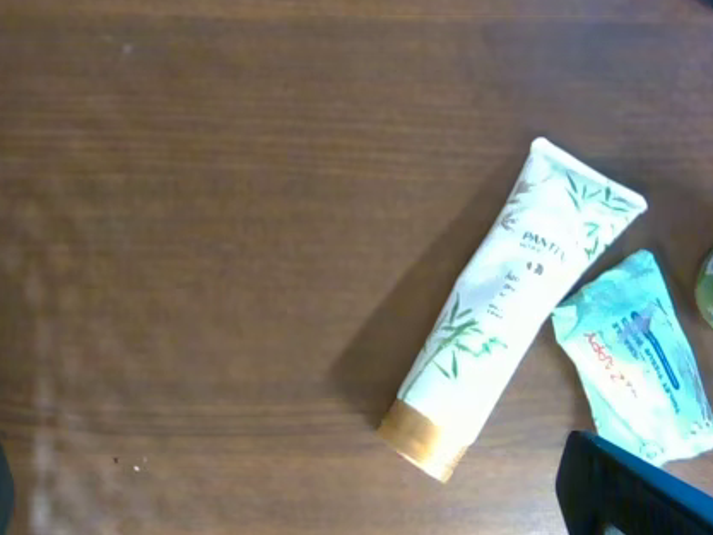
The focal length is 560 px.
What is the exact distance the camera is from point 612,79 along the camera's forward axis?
15.10 inches

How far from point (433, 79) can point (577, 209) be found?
0.121 m

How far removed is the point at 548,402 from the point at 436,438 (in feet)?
0.305

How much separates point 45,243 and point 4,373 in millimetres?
86

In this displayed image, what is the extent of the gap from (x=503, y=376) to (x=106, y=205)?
0.264 m

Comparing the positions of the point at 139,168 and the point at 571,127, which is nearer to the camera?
the point at 139,168

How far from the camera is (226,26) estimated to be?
0.352m

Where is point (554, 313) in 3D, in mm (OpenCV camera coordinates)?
(121, 29, 359)

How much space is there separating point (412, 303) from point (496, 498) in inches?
5.31

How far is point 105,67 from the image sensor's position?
0.340 metres

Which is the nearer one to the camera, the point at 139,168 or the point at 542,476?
the point at 139,168

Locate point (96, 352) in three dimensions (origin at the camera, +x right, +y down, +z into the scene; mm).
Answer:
(-164, 54, 334)

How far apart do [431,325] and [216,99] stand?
7.87 inches

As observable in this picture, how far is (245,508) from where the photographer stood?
13.50 inches

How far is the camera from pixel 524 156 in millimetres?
374

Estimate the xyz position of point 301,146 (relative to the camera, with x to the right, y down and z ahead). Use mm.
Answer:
(-36, -78, 355)

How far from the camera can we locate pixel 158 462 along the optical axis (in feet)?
1.104

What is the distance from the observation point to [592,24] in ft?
1.257

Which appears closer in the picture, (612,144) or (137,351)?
(137,351)

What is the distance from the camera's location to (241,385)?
1.132 feet

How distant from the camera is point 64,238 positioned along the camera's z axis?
0.333 meters
